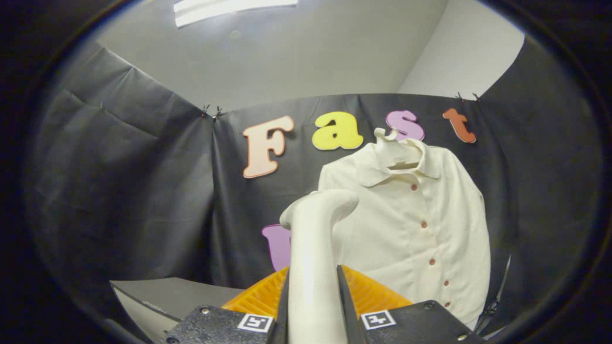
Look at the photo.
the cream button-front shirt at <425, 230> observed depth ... 13.1 inches
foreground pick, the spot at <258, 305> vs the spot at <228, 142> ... the spot at <258, 305>
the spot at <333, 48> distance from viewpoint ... 66.9 inches
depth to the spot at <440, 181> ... 15.3 inches
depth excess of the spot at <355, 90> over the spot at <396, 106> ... 56.2 inches
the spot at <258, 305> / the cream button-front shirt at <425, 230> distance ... 15.2 inches
